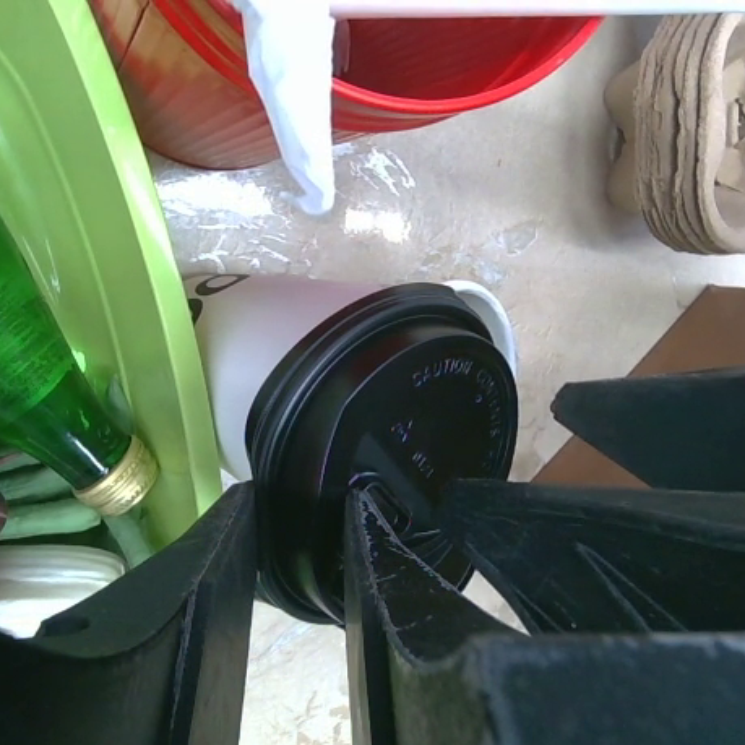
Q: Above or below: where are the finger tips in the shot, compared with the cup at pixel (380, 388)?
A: The finger tips appear below the cup at pixel (380, 388) in the shot.
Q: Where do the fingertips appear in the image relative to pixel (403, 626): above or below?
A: The fingertips appear above pixel (403, 626) in the image.
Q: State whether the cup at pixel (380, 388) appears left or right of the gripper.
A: Confirmed: right.
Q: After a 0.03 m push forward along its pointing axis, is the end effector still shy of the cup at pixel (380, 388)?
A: no
